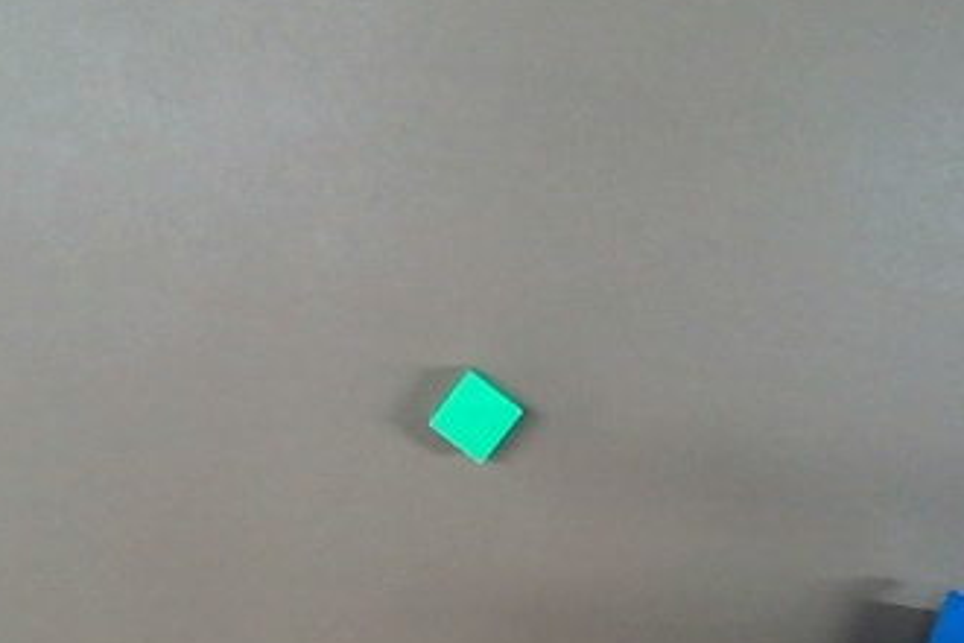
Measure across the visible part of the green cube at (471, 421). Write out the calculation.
True size ~ 3.7 cm
Edge pixels: (453, 446), (495, 389)
Size in pixels = sqrt((495 - 453)**2 + (446 - 389)**2) = 71 px
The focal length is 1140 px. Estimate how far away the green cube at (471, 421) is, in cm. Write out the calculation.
Distance = focal length * true size / size in pixels = 1140 * 3.7 / 71 = 59.4 cm
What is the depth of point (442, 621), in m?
0.644
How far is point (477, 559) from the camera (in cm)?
63.5
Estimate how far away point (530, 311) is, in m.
0.608
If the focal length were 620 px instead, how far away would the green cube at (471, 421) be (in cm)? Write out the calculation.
Distance = focal length * true size / size in pixels = 620 * 3.7 / 71 = 32.3 cm
